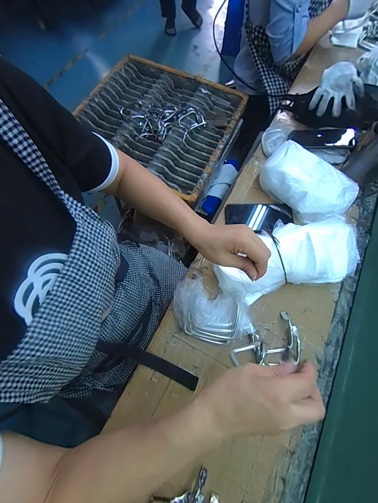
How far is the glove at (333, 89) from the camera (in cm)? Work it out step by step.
Endpoints: (337, 62), (337, 117)
True span ≈ 15.4 cm
Span in pixels = 117 - 62 = 55 px
Focal length ≈ 210 px
Distance from the camera = focal length × true span / span in pixels = 210 × 15.4 / 55 = 58.8 cm
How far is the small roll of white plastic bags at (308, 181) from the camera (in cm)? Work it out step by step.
Endpoints: (269, 156), (343, 214)
True span ≈ 23.4 cm
Span in pixels = √((343 - 269)² + (214 - 156)²) = 94 px
Distance from the camera = focal length × true span / span in pixels = 210 × 23.4 / 94 = 52.3 cm
